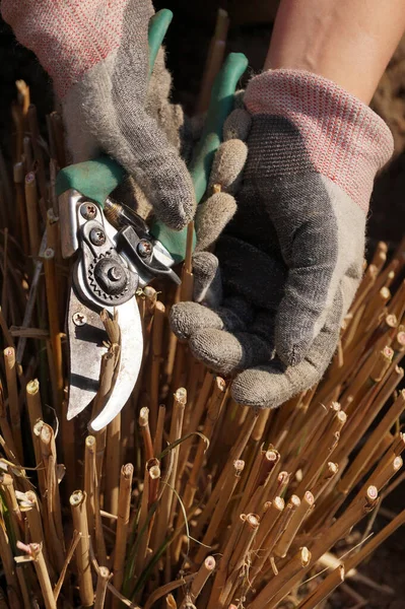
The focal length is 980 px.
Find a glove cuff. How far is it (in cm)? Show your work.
Pixel: (326, 127)
Edges: (263, 72), (377, 171)
Apparent span = √((377 - 263)² + (171 - 72)²) = 151 px
Physical span ≈ 7.6 cm
Distance from the camera = focal length × physical span / apparent span = 980 × 7.6 / 151 = 49.3 cm
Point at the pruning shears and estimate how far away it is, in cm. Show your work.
Pixel: (124, 250)
Edges: (69, 417), (170, 12)
Apparent span = √((170 - 69)² + (417 - 12)²) = 417 px
Physical span ≈ 19.6 cm
Distance from the camera = focal length × physical span / apparent span = 980 × 19.6 / 417 = 46.1 cm
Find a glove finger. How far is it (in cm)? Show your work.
Pixel: (308, 282)
Edges: (291, 363), (324, 195)
Apparent span = √((324 - 291)² + (363 - 195)²) = 171 px
Physical span ≈ 8.3 cm
Distance from the camera = focal length × physical span / apparent span = 980 × 8.3 / 171 = 47.6 cm
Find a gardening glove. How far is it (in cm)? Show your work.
Pixel: (286, 238)
Edges: (244, 402), (326, 79)
Apparent span = √((326 - 244)² + (402 - 79)²) = 333 px
Physical span ≈ 16.7 cm
Distance from the camera = focal length × physical span / apparent span = 980 × 16.7 / 333 = 49.1 cm
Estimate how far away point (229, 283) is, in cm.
52.1
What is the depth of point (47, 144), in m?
0.58
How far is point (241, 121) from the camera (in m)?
0.52
